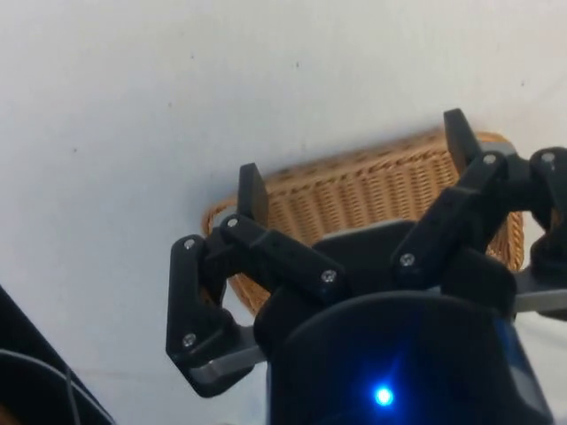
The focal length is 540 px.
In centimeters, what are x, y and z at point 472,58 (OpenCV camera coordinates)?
(16.6, -14.5, 48.0)

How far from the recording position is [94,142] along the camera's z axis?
540 millimetres

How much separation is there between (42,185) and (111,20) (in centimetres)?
20.3

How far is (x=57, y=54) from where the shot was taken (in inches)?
19.09

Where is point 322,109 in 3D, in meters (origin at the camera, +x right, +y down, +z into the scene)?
(0.035, -0.108, 0.513)

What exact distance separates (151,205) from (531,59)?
15.72 inches

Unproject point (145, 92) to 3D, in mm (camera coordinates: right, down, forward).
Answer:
(-130, -121, 506)

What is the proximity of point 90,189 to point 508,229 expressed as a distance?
42.9 cm

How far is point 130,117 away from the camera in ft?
1.713

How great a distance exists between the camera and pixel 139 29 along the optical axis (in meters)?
0.470

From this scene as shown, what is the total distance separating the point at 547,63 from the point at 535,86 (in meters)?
0.022

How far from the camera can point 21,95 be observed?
510mm

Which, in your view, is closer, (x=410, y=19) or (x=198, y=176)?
(x=410, y=19)

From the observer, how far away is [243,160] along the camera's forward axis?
0.550 meters

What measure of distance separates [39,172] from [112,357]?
30.7 cm

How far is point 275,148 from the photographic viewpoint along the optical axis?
541mm

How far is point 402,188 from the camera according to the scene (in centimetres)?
55.7

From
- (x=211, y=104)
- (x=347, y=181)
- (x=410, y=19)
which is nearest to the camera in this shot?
(x=410, y=19)

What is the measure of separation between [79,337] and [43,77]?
37.2 centimetres

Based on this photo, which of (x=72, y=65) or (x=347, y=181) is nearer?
(x=72, y=65)

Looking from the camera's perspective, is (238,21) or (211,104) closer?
(238,21)

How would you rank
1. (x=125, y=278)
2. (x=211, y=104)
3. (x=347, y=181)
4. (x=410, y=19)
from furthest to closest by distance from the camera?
(x=125, y=278)
(x=347, y=181)
(x=211, y=104)
(x=410, y=19)

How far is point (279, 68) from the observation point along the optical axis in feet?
1.603
